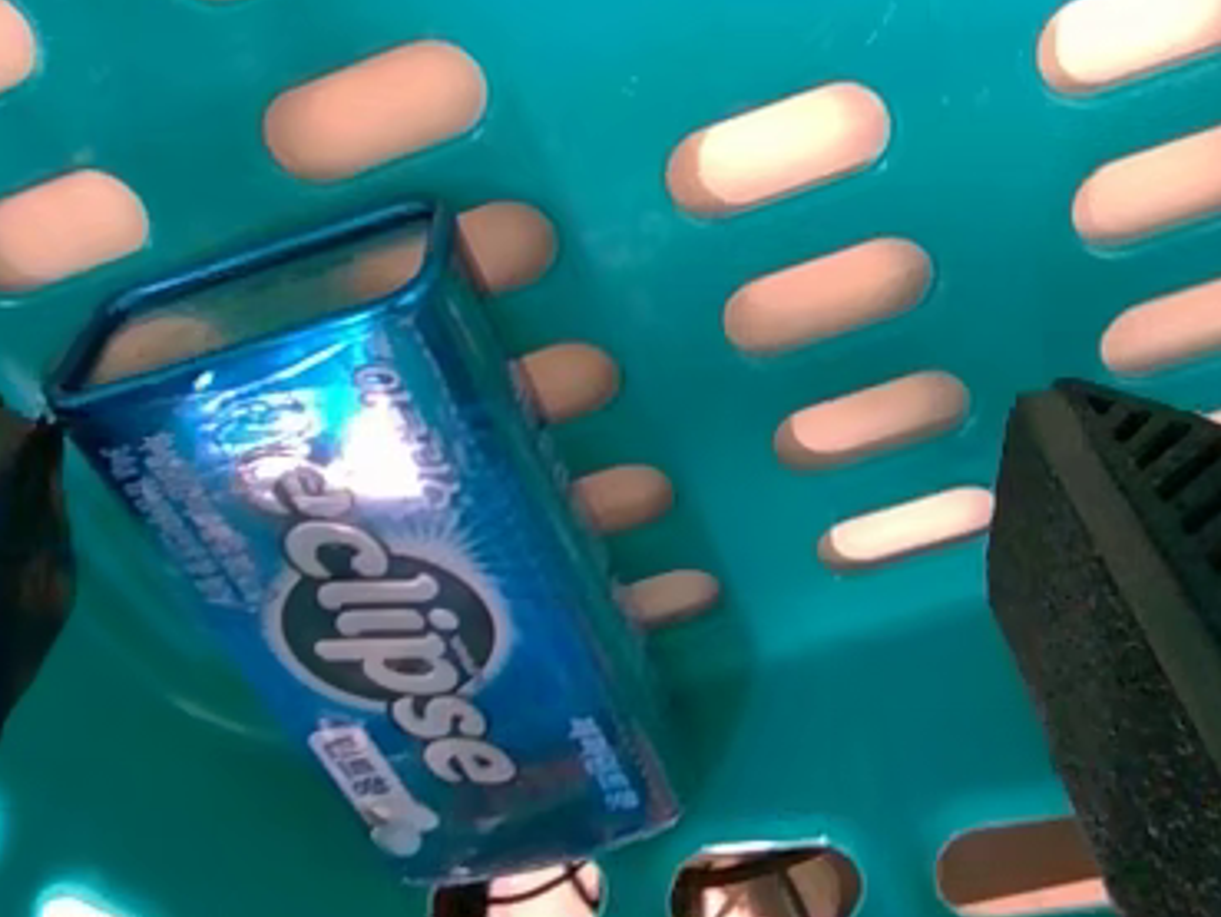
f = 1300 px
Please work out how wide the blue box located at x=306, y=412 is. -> 3.9 centimeters.
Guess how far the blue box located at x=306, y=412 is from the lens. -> 11.7 centimeters.
